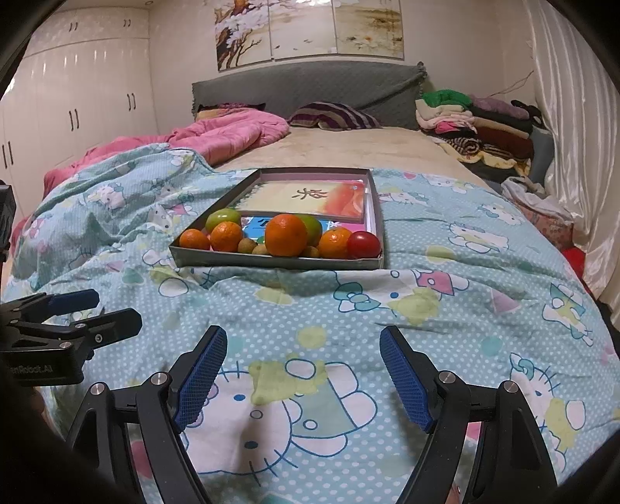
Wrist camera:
In terms of distance from the camera, does the spot at (171, 393) exceed the spot at (303, 373)? nope
Tell me if the spot at (303, 205) is nearer to the camera than 20 centimetres. nope
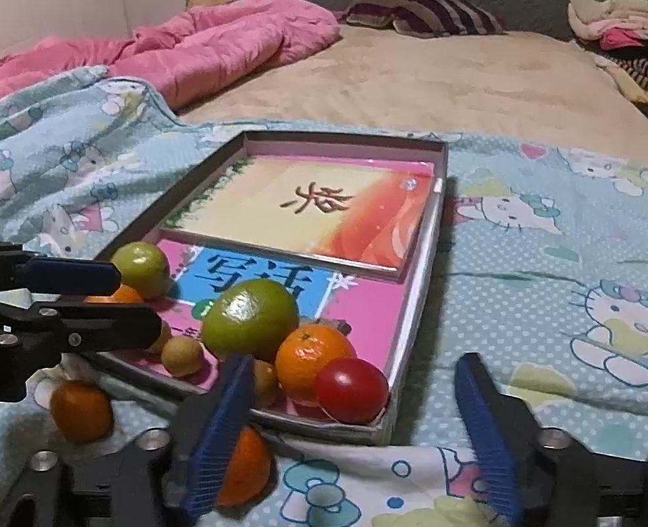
In terms of distance from the camera, does the spot at (611, 67) exceed the spot at (75, 255)? yep
Tell me if the spot at (472, 65) is nearer to the camera than 200 centimetres. yep
